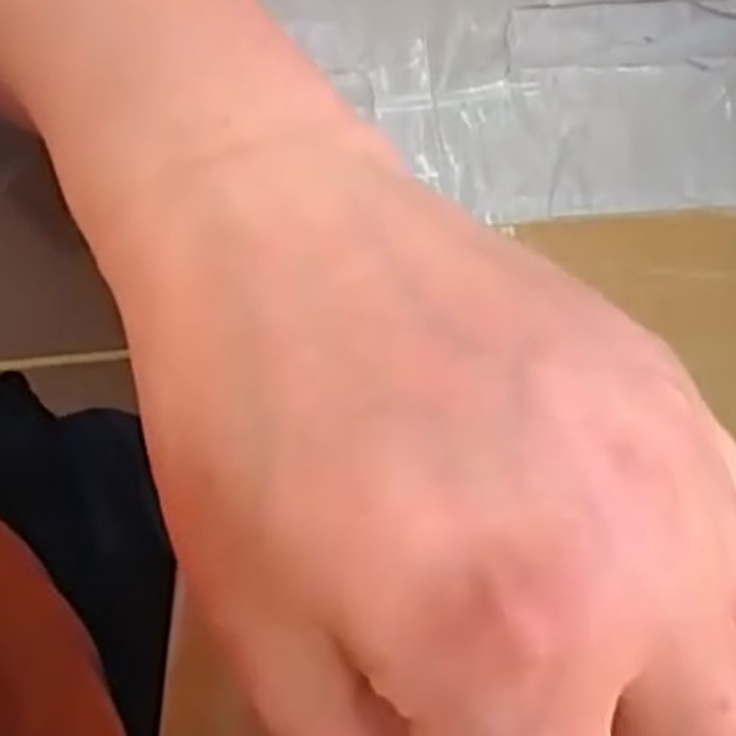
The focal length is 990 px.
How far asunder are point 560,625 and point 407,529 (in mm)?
22

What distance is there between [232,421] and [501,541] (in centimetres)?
4.3

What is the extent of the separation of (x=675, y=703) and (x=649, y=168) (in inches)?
7.35

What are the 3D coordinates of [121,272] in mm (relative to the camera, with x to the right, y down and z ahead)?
(-44, -17, 178)

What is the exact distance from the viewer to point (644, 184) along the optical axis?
29.1 cm

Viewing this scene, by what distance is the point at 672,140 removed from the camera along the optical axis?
296 millimetres

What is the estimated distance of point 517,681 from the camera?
132 mm

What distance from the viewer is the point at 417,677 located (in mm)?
136

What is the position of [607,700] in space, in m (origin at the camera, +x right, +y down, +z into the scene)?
(0.032, 0.042, 0.139)

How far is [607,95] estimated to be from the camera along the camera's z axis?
1.006 feet

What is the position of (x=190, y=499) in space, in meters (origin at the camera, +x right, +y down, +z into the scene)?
(-0.026, 0.019, 0.156)

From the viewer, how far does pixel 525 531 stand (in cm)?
13.1

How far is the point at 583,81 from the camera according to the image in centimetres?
31.0

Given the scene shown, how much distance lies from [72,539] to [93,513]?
0.014 m

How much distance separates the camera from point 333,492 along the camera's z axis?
137 millimetres

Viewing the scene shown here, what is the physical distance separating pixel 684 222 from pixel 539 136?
0.174 feet

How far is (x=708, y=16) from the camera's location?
31.6 centimetres
